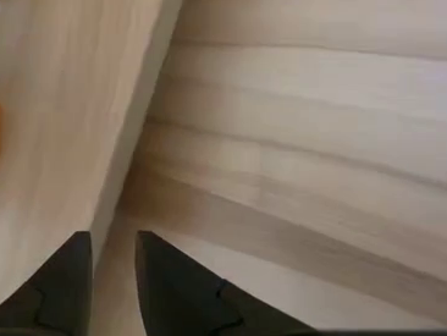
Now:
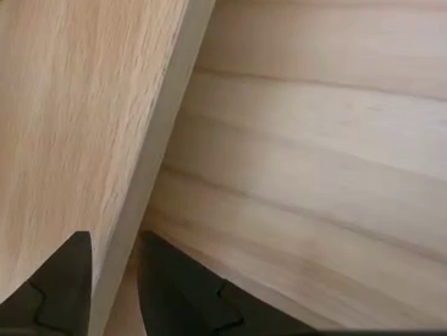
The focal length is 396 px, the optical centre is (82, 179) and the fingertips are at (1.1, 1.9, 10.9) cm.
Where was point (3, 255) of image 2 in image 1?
[19, 204]
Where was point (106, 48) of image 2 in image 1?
[105, 36]
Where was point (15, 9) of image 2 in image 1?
out of view
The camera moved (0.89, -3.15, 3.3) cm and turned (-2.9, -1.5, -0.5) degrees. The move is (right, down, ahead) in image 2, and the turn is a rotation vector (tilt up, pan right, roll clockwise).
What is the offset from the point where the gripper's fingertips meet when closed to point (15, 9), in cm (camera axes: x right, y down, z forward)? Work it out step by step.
In image 1: out of view, so can't triangulate
Depth by eye ~ 15.4 cm
Right of the camera = (x - centre x) * depth / focal length = (15 - 82) * 15.4 / 396 = -2.6 cm
Down from the camera = (y - centre y) * depth / focal length = (9 - 179) * 15.4 / 396 = -6.6 cm
From the fingertips = (right, down, depth) - fingertips = (-2.6, -6.6, 15.4) - (1.1, 1.9, 10.9) = (-3.7, -8.5, 4.5) cm
Between the fingers? no
